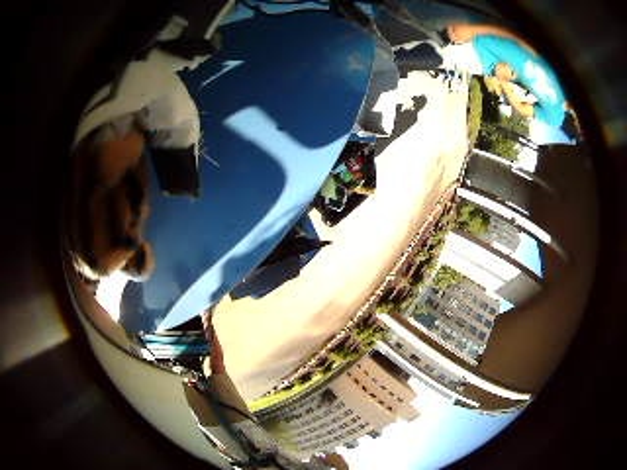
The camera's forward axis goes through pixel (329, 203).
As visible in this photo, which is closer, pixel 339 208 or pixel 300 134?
pixel 300 134

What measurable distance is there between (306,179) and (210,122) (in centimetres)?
15.1

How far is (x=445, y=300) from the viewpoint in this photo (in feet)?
13.943

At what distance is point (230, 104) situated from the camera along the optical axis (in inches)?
4.60

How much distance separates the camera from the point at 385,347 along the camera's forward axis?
13.406 feet

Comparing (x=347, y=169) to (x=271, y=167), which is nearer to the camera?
(x=271, y=167)

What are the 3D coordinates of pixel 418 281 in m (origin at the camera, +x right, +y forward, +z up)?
(3.709, 5.120, -2.592)

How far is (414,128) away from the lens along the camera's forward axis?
188.8 centimetres

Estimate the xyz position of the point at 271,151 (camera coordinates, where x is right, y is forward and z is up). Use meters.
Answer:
(-0.072, 0.173, 0.084)

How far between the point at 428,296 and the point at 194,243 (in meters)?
7.160

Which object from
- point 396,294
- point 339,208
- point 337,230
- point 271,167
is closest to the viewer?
point 271,167

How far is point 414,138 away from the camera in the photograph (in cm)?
201.5

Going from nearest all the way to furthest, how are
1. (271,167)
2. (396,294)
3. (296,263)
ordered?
(271,167)
(296,263)
(396,294)

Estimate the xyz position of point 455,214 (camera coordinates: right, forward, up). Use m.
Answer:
(6.257, 5.732, 0.140)

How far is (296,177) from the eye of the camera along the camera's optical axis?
21.2cm

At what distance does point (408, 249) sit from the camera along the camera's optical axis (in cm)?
419.6

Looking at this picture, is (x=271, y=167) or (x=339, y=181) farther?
(x=339, y=181)

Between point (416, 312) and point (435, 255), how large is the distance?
2485 millimetres

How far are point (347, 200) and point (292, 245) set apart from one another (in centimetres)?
74.2

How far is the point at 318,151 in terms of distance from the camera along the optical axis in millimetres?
217

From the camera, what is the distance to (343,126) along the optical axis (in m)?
0.224

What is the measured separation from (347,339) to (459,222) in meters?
7.066

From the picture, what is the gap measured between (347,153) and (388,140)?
1078 mm
